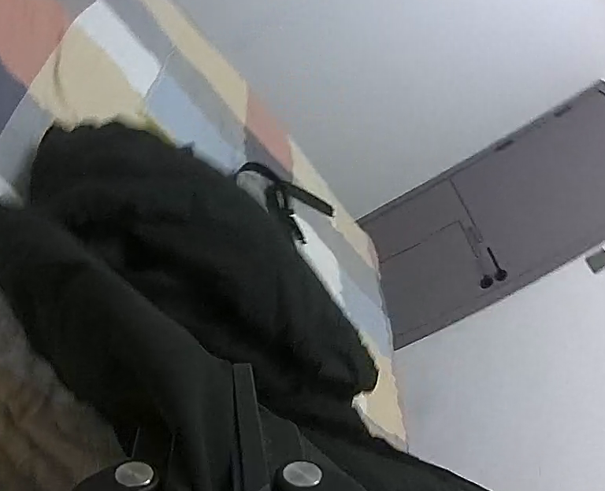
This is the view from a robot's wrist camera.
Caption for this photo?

A tilted view of dark clothing lying on a bed with a colourful patchwork-patterned cover.

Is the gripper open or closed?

I can't tell for sure from this view.

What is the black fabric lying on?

The black fabric is lying on a multicoloured patterned bed cover.

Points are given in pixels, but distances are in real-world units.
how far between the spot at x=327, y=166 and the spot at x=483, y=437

Close to 1.53 metres.

